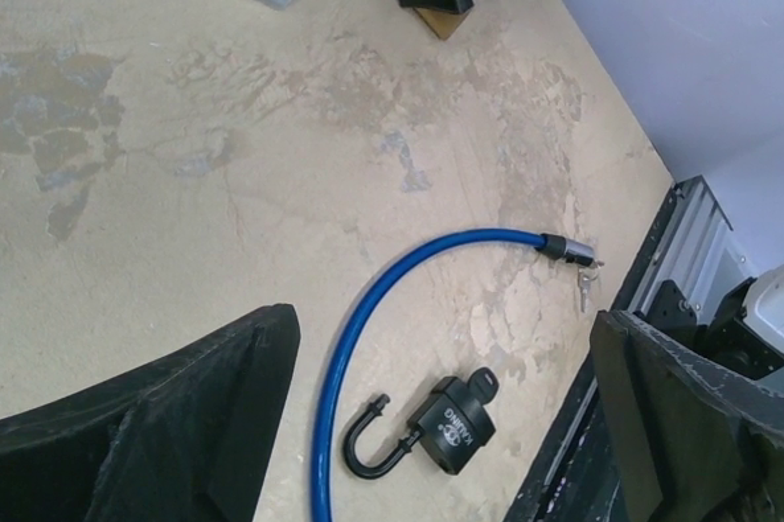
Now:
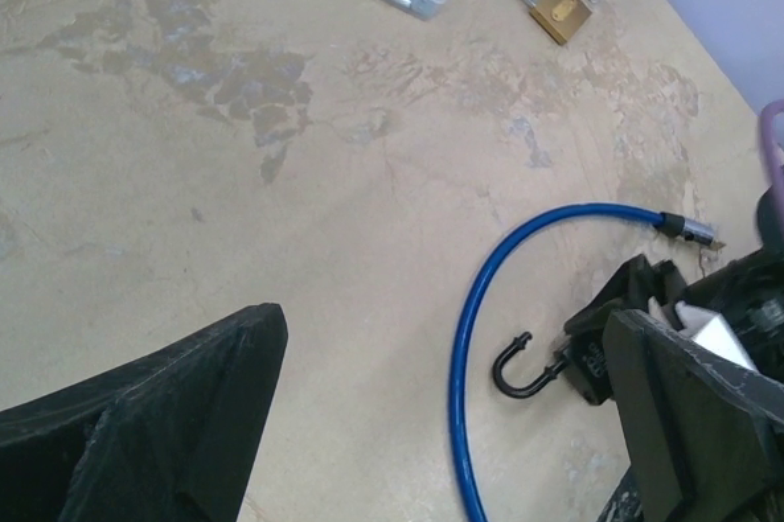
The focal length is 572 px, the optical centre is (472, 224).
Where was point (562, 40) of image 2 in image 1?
[444, 34]
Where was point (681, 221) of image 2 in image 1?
[562, 243]
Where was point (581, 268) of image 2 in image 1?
[459, 305]
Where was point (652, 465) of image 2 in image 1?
on the gripper
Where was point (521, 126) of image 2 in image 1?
[395, 142]
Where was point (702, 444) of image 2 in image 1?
on the gripper
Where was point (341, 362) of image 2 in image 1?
hidden
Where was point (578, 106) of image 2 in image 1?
[459, 114]
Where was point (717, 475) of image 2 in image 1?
on the gripper
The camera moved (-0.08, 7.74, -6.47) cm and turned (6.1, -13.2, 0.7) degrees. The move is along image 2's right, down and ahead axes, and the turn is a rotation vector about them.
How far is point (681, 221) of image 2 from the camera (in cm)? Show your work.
Same point in image 1: (562, 243)
Lens distortion: small
Corrected for the turn = (562, 243) rotated by (-6.1, 13.2, -0.7) degrees = (707, 306)
Shift in y = 306 - 221 = 85 px
Pixels from centre = 306 - 224 = 82 px
Depth = (focal length * move down - pixels from centre * move ahead) / shift = (572 * 7.74 - 82 * (-6.47)) / 85 = (4427.28 - (-530.54)) / 85 = 4957.82 / 85 = 58.3 cm
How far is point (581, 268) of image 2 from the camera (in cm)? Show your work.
Same point in image 1: (459, 305)
Lens distortion: small
Corrected for the turn = (459, 305) rotated by (-6.1, 13.2, -0.7) degrees = (595, 370)
Shift in y = 370 - 268 = 102 px
Pixels from centre = 370 - 224 = 146 px
Depth = (focal length * move down - pixels from centre * move ahead) / shift = (572 * 7.74 - 146 * (-6.47)) / 102 = (4427.28 - (-944.62)) / 102 = 5371.9 / 102 = 52.7 cm
